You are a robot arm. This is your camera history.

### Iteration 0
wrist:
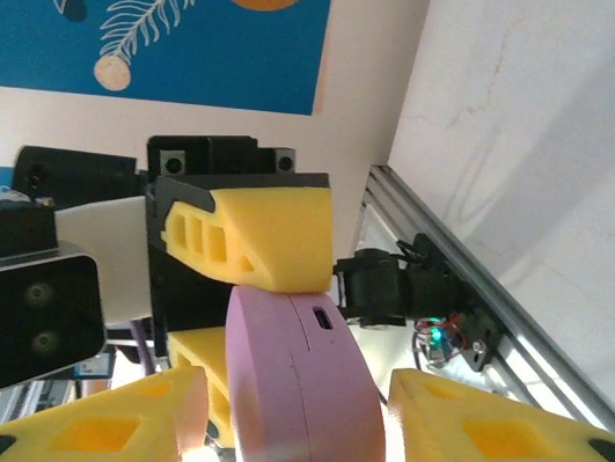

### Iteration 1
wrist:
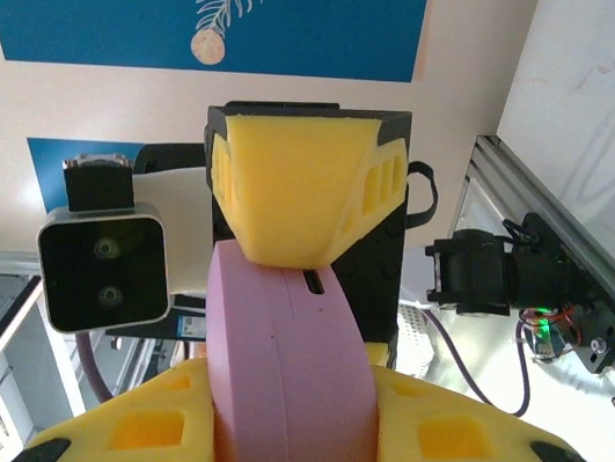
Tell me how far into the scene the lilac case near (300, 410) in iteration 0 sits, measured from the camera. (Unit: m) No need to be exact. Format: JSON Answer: {"value_m": 0.09}
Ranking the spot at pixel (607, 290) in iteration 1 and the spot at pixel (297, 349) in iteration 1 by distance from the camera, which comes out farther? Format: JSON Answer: {"value": "spot at pixel (607, 290) in iteration 1"}
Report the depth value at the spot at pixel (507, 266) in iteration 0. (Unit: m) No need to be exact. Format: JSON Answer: {"value_m": 0.47}
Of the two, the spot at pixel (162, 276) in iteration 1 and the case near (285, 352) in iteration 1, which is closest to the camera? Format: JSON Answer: {"value": "case near (285, 352) in iteration 1"}
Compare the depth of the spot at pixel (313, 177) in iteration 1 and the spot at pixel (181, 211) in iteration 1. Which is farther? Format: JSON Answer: {"value": "spot at pixel (181, 211) in iteration 1"}
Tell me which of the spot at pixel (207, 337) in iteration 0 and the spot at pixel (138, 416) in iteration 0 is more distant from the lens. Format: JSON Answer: {"value": "spot at pixel (207, 337) in iteration 0"}
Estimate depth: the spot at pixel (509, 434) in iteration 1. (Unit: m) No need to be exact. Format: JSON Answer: {"value_m": 0.07}
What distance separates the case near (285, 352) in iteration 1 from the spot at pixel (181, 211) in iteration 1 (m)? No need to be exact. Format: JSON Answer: {"value_m": 0.12}
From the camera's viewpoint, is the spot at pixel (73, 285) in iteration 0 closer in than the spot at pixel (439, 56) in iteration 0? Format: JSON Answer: {"value": true}
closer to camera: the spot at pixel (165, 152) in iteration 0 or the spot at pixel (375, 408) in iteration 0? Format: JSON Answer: {"value": "spot at pixel (375, 408) in iteration 0"}
